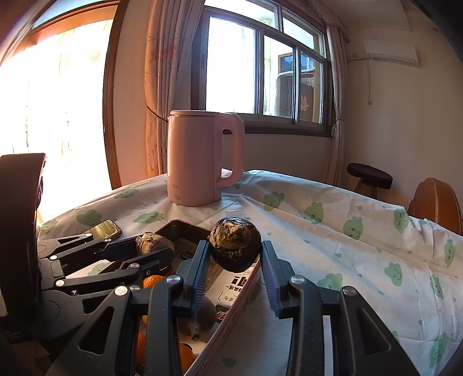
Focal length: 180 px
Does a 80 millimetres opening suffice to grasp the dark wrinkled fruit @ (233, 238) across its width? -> Yes.
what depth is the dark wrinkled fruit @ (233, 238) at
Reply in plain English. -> The camera is 111 millimetres from the dark wrinkled fruit @ (233, 238).
